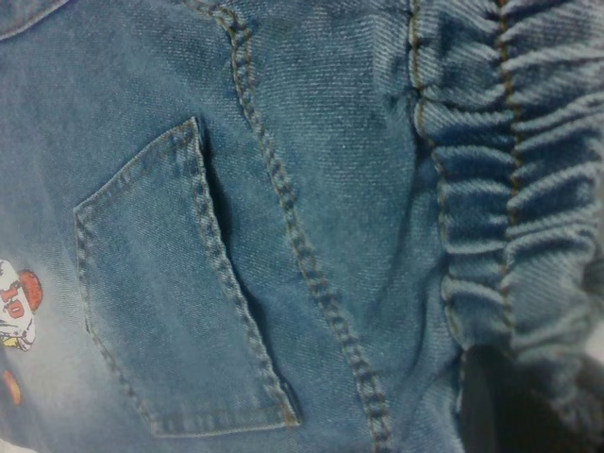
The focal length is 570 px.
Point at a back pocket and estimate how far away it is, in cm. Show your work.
Position in the image: (171, 325)
Opposite edges: (122, 169), (212, 434)
Size in pixels = sqrt((212 - 122)^2 + (434 - 169)^2) = 280 px
Real size: about 11.7 cm
Depth = focal length * real size / size in pixels = 570 * 11.7 / 280 = 23.8 cm
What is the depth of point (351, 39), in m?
0.134
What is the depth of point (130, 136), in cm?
22.9
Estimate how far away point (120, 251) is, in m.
0.256
